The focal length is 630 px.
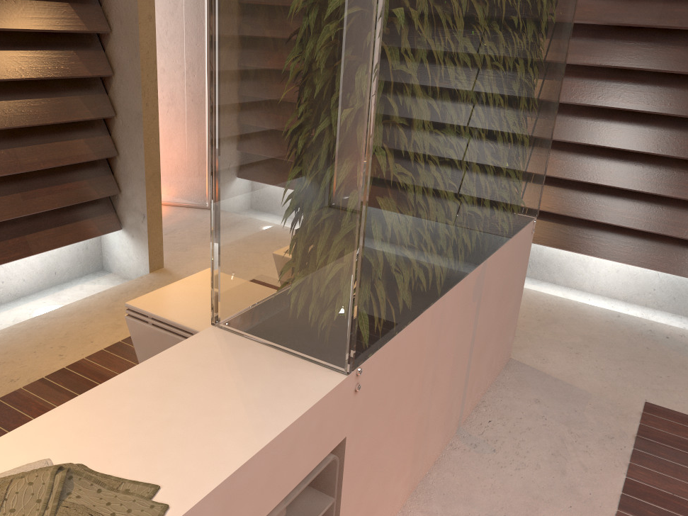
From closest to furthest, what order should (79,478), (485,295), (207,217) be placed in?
(79,478) < (485,295) < (207,217)

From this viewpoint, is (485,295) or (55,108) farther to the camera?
(55,108)

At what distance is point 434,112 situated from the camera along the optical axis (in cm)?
129

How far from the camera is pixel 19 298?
2971 millimetres

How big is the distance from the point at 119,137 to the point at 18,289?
862 mm

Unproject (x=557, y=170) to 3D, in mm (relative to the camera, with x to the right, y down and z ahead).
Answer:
(1115, -456, 3284)

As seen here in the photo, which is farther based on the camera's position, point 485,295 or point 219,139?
point 485,295

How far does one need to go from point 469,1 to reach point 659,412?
1724mm

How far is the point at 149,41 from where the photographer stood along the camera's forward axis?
9.32 feet

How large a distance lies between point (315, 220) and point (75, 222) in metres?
2.20

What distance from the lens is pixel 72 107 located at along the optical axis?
2.81m

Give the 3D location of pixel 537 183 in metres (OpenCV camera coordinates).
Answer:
(0.70, -0.27, 2.27)

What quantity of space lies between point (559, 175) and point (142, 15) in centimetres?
217

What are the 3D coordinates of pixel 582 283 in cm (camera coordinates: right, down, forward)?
(134, 15, 354)

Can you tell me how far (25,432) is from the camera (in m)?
1.00

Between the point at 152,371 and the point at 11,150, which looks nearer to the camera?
the point at 152,371

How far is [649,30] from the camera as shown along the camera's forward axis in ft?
9.76

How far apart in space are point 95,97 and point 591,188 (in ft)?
8.23

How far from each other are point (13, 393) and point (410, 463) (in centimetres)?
137

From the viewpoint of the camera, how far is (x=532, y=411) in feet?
7.40

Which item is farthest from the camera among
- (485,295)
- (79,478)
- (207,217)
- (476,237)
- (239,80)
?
(207,217)

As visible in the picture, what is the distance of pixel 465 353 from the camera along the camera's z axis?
197 centimetres

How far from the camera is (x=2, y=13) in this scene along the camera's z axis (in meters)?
2.44
